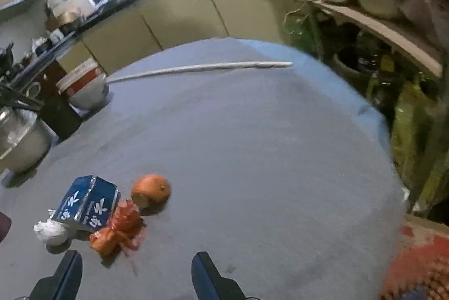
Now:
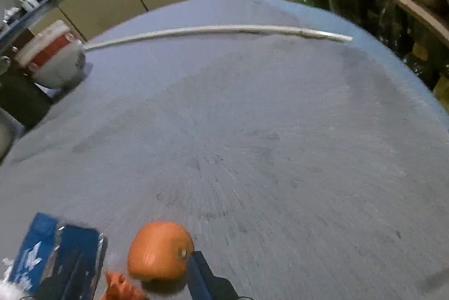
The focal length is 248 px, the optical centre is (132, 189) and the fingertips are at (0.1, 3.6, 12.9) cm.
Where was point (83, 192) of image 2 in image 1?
[104, 172]
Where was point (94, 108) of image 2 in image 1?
[114, 123]
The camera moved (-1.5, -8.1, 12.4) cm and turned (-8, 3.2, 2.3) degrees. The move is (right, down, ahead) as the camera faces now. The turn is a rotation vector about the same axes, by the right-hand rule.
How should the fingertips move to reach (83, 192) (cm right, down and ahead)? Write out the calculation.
In image 1: (104, 172)
Lens distortion: small
With the camera's turn undone = (104, 172) rotated by (8, -3.2, -2.3) degrees = (88, 138)
Disparity in y = 138 − 192 = -54 px
Pixels from centre = 138 − 189 = -51 px
Depth = (focal length × move down − pixels from centre × move ahead) / disparity = (248 × (-8.1) − (-51) × 12.4) / (-54) = (-2008.8 − (-632.4)) / (-54) = -1376.4 / (-54) = 25.5 cm
Right of the camera = (x − centre x) × depth / focal length = (83 − 132) × 25.5 / 248 = -5.0 cm
Down from the camera = (y − centre y) × depth / focal length = (192 − 189) × 25.5 / 248 = 0.3 cm
Offset = (right, down, depth) − fingertips = (-5.0, 0.3, 25.5) − (0.1, 3.6, 12.9) = (-5.1, -3.3, 12.6) cm
Between the fingers? no
